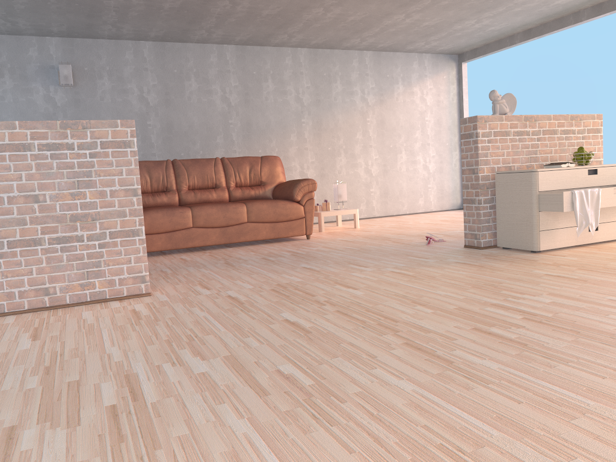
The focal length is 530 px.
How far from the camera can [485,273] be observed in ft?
10.8

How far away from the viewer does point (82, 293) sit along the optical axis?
3086 millimetres

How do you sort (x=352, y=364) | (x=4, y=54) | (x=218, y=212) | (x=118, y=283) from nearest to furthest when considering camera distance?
(x=352, y=364) → (x=118, y=283) → (x=218, y=212) → (x=4, y=54)

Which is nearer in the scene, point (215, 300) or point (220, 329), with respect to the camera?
point (220, 329)

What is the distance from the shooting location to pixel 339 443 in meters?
1.30

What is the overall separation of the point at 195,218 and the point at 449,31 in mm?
4298

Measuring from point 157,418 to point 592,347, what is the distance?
4.79 ft

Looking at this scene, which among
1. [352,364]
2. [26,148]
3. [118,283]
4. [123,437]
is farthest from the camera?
[118,283]

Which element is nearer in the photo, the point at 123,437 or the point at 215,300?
the point at 123,437

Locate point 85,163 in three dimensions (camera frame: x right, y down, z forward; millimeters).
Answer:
(-1271, -384, 3052)

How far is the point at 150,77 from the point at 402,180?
3.94 metres

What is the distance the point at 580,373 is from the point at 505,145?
2991mm

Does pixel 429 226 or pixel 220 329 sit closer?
pixel 220 329

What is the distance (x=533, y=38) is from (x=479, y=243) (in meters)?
4.27

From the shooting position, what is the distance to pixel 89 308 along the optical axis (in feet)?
9.83

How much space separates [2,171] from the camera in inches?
114

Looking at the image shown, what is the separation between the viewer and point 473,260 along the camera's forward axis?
3.76 metres

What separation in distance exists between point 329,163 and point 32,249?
5.21 m

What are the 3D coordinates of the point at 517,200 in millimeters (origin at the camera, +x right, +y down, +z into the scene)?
(1572, -232, 4001)

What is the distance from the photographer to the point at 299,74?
744cm

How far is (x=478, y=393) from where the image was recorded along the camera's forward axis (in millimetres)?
1529

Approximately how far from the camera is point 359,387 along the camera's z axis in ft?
5.34

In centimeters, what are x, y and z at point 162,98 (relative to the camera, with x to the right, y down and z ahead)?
(-184, -166, 672)
